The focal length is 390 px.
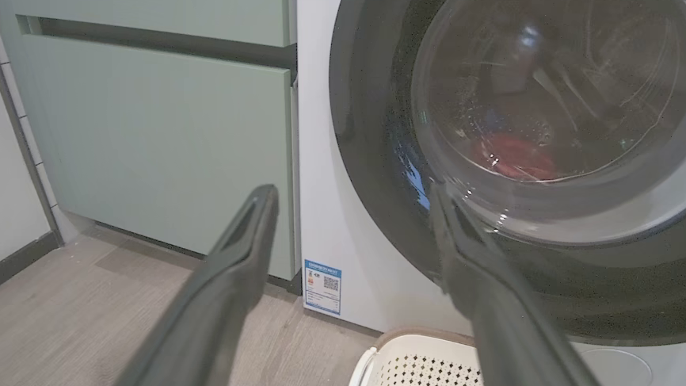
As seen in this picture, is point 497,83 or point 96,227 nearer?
point 497,83

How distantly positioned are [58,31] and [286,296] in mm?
631

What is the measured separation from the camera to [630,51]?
35.6 centimetres

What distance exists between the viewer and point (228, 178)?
64.5cm

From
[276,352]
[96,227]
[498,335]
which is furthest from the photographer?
[96,227]

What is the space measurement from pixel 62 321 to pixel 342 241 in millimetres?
585

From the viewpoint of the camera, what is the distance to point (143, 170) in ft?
2.36

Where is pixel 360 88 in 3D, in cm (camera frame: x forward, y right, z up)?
(44.3, 1.9, 12.2)

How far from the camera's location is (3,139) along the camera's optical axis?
2.531 ft

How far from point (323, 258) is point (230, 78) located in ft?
1.04

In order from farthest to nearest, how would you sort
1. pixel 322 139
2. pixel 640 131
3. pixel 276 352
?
pixel 276 352 → pixel 322 139 → pixel 640 131

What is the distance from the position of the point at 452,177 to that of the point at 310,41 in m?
0.25

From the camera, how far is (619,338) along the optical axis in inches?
15.97

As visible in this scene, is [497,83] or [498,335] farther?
[497,83]

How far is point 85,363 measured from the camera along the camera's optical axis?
71.2 centimetres

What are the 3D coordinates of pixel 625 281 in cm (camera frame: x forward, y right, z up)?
(42.4, 31.4, -10.0)

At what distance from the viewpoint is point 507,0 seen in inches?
14.74

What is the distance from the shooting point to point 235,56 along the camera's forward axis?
53.3 cm

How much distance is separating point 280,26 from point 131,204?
1.715 ft

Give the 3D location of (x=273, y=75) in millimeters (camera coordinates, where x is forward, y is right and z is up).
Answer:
(506, -92, 155)

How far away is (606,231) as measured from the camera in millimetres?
430

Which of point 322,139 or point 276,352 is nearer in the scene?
point 322,139

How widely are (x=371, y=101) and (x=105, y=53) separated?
1.462 feet
